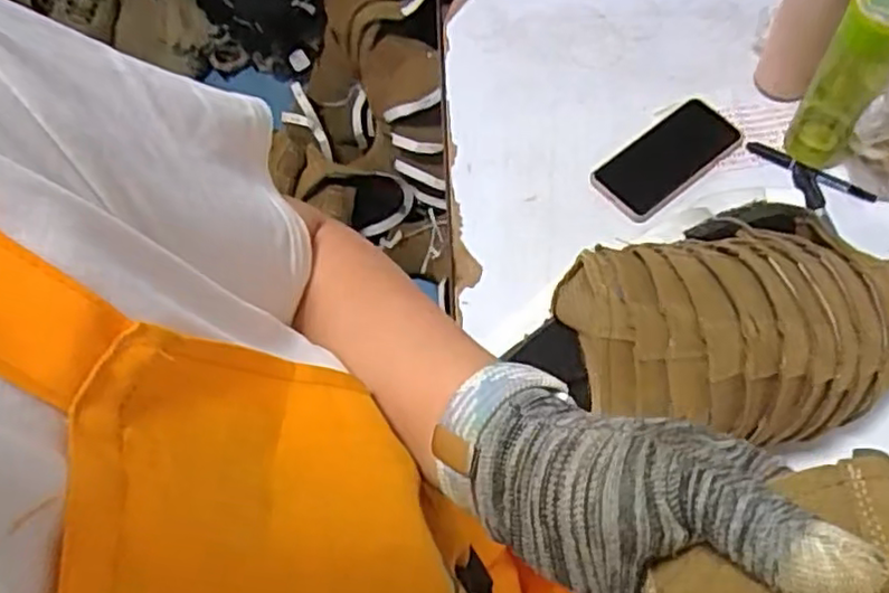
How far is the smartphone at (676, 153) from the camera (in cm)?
80.2
